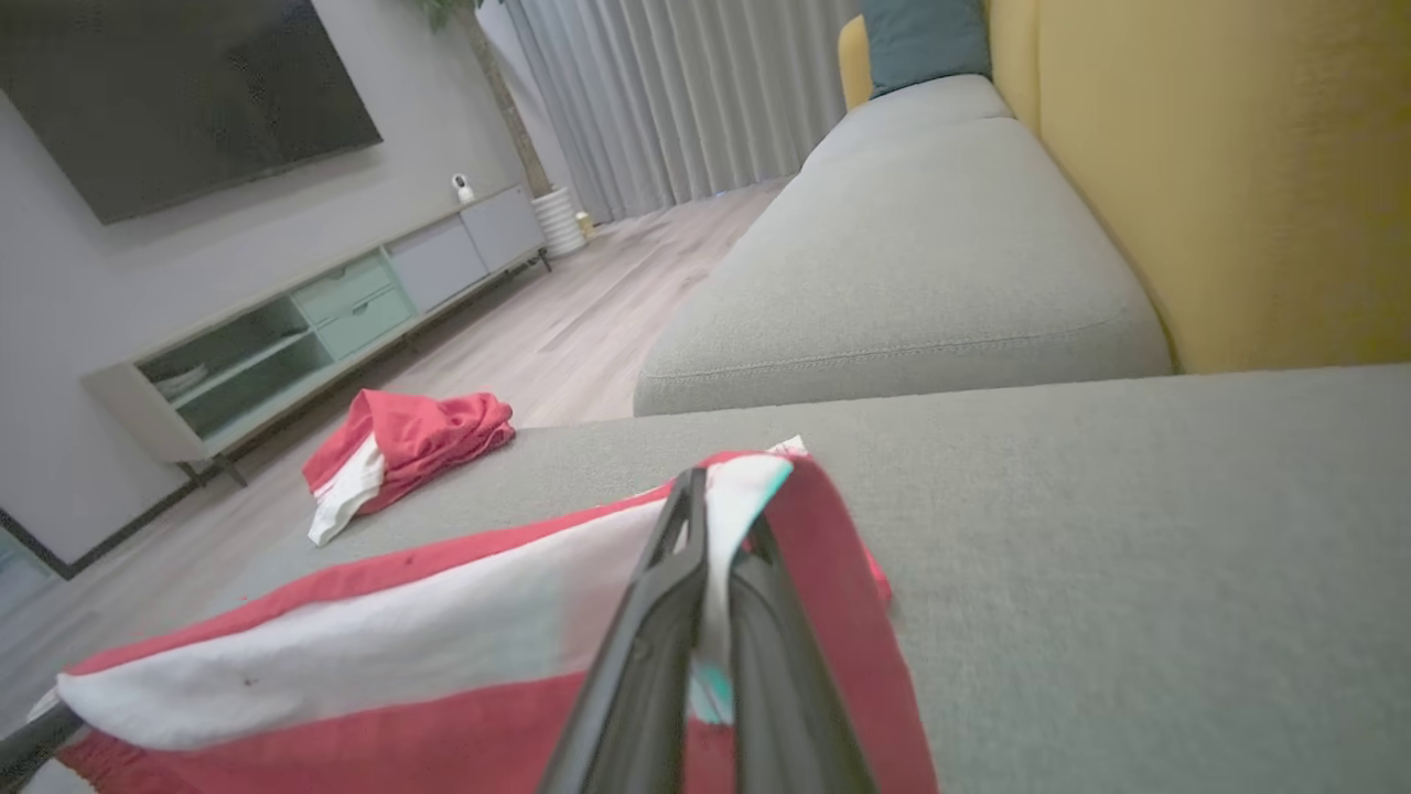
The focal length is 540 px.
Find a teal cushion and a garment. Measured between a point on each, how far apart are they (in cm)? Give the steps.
Teal cushion: pixel (928, 42), depth ≈ 209.7 cm
Garment: pixel (409, 437), depth ≈ 50.9 cm
Gap in the image plane ≈ 195.2 cm
Depth gap = 209.7 - 50.9 = 158.8 cm
Straight-line distance = sqrt(gap in the image plane^2 + depth gap^2) = sqrt(195.2^2 + 158.8^2) = 251.6 cm
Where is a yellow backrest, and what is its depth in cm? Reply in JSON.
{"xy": [1217, 108], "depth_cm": 38.0}
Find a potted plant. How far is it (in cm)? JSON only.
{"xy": [556, 218], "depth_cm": 330.1}
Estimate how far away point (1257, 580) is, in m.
0.197
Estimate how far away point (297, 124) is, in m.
2.194
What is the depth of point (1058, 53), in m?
0.933
